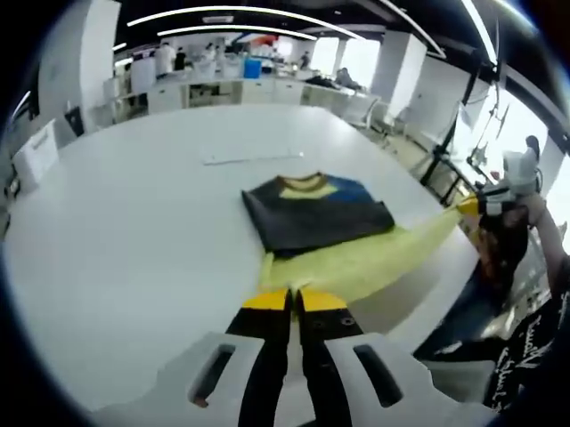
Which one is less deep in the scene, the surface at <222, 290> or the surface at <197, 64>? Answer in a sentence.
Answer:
That would be the surface at <222, 290>.
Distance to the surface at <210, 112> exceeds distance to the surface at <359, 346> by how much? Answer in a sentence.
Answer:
That's about 70.1 cm.
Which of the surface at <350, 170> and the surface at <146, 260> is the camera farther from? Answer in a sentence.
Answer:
It's the surface at <350, 170>.
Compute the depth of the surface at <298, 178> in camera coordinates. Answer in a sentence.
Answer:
The camera is 46.6 cm from the surface at <298, 178>.
